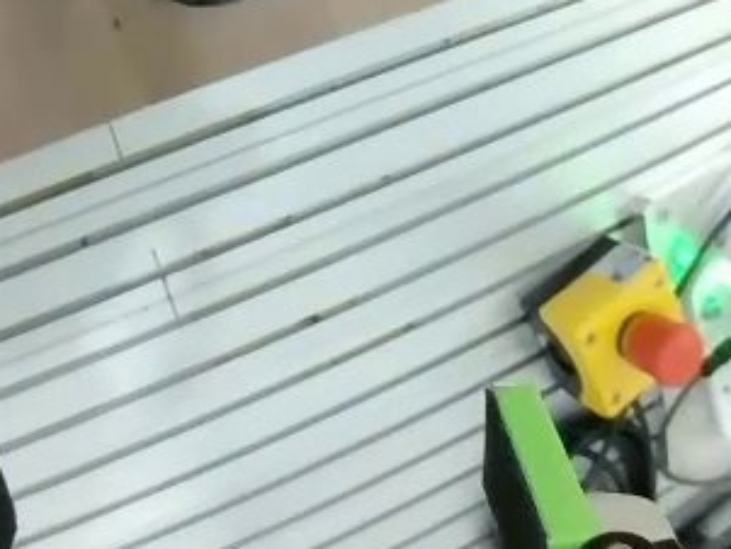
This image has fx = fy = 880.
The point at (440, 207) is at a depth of 0.498 meters.
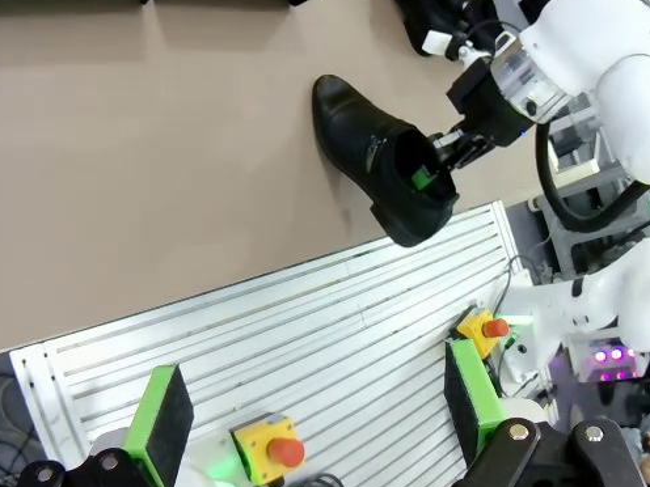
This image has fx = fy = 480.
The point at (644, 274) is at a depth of 0.724 meters.
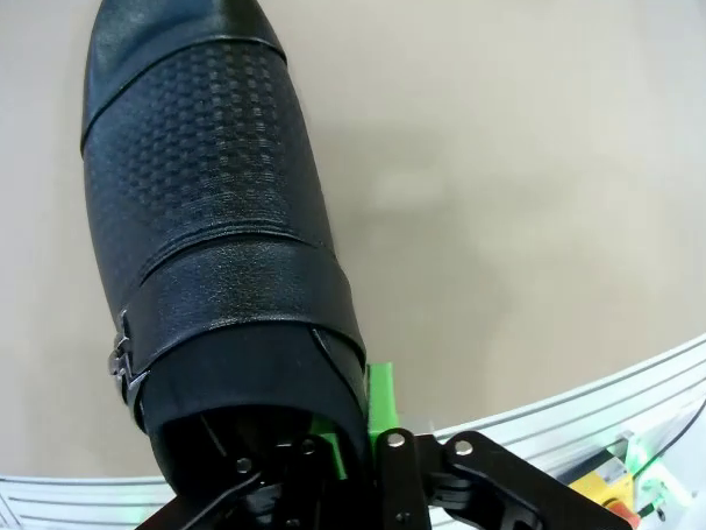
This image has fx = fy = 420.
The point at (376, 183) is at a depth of 0.176 meters.
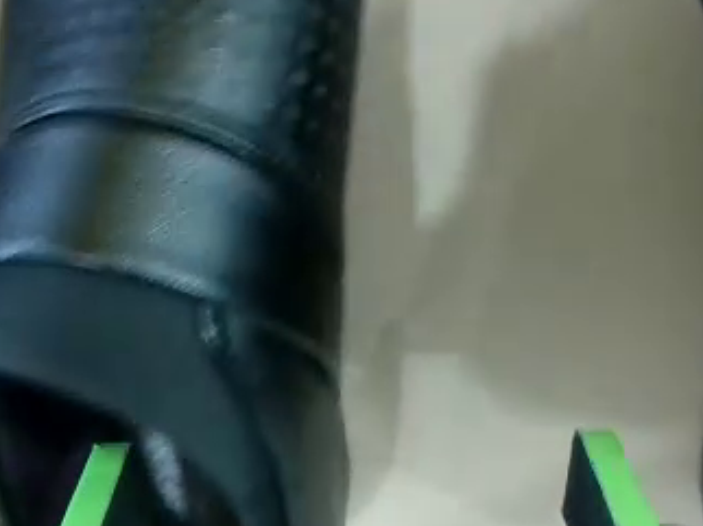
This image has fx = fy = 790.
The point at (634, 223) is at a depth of 0.183 meters.
